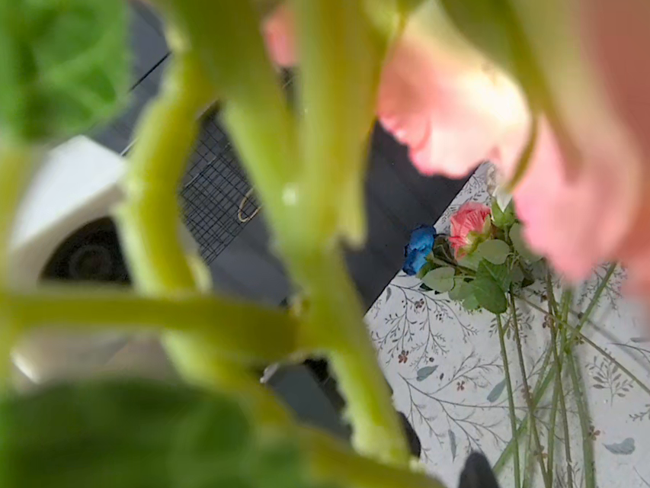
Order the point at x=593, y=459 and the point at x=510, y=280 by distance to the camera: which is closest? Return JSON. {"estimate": "point at x=593, y=459"}
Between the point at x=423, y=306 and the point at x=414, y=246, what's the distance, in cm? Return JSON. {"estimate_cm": 8.6}
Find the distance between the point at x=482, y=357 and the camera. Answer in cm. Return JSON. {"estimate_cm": 59.8}
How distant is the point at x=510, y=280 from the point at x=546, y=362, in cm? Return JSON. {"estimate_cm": 12.0}
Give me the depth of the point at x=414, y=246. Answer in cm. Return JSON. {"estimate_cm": 75.5}
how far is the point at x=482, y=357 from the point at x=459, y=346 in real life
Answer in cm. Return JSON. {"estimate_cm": 4.2}
